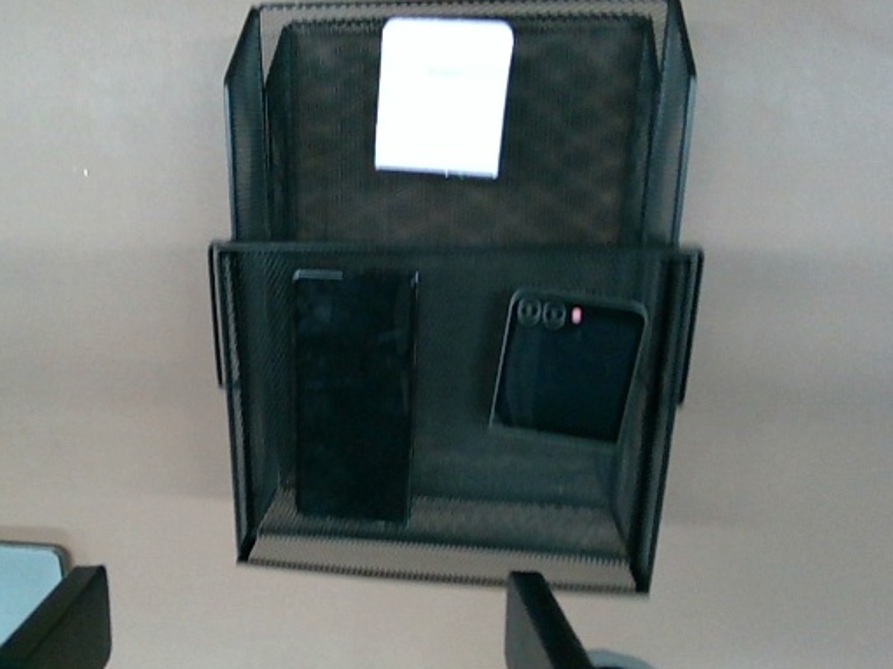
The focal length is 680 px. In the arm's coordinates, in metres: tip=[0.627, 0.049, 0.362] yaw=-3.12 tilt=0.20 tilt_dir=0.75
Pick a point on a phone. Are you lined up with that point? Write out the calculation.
Phone: pixel (357, 317)
Spot straight below the gripper: (396, 344)
Error right in the picture ≈ -0.023 m
Error up in the picture ≈ 0.015 m
Picture right, in the arm's axes = (cos(yaw), sin(yaw)) = (cos(-3.12), sin(-3.12)) = (-1.000, -0.022)
Picture up, in the arm's axes = (-sin(yaw), cos(yaw)) = (0.022, -1.000)
Move = error right * picture right + error up * picture up = -0.023 * (-1.000, -0.022) + 0.015 * (0.022, -1.000) = (0.023, -0.014) m
Target = tip + move = (0.627, 0.049) + (0.023, -0.014) = (0.650, 0.035) m
Length of the move = sqrt(0.023^2 + (-0.014)^2) = 0.027 m
Lined up (within 0.02 m)? 0.027 >= 0.02, so no
